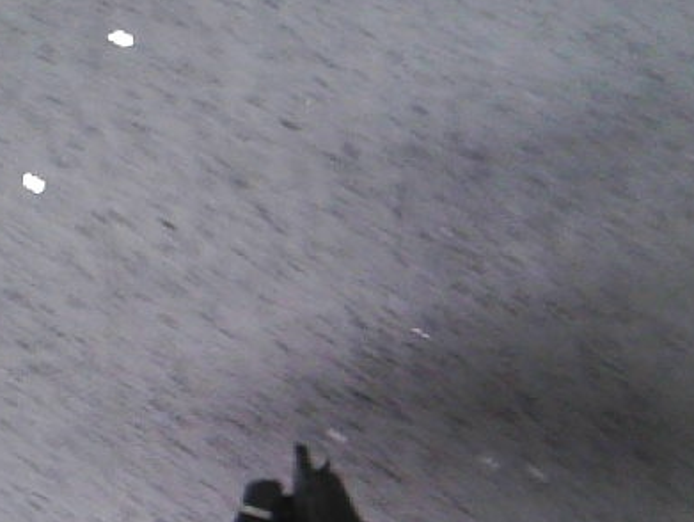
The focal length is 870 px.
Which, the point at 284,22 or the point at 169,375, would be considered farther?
the point at 284,22

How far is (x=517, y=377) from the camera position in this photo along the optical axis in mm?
264

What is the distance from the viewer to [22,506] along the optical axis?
0.844 feet

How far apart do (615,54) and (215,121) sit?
12.7cm

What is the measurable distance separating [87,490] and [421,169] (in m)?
0.143

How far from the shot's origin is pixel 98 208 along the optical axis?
0.277m

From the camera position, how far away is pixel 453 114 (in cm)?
28.2

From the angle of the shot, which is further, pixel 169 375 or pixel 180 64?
pixel 180 64

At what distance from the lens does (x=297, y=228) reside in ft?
0.902

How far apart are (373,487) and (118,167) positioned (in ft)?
0.423

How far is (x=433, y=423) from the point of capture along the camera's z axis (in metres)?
0.262

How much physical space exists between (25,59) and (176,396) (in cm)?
12.4

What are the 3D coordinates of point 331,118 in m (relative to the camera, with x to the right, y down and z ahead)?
(-0.005, -0.046, 0.283)

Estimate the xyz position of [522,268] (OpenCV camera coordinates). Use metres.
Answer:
(0.053, 0.003, 0.272)

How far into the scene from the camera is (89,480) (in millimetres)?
259

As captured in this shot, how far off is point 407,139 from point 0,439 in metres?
0.158

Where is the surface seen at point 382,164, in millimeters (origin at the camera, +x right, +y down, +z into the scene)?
(11, -30, 279)

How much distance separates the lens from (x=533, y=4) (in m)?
0.290

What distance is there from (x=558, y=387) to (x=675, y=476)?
0.132ft

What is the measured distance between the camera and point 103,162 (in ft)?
0.919

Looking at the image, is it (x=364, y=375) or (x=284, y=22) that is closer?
(x=364, y=375)
